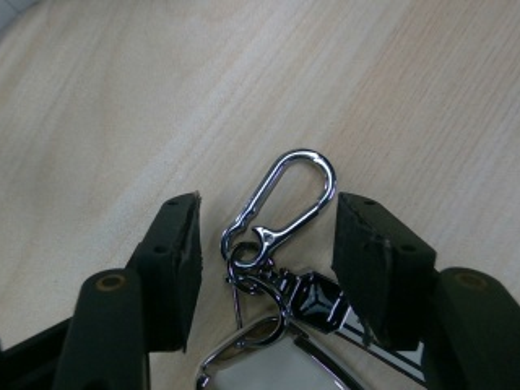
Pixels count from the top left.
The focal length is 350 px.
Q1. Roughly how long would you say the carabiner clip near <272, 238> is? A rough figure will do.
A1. 0.05 m.

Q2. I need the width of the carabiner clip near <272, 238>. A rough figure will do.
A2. 0.02 m.

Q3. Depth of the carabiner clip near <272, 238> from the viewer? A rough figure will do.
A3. 0.12 m.

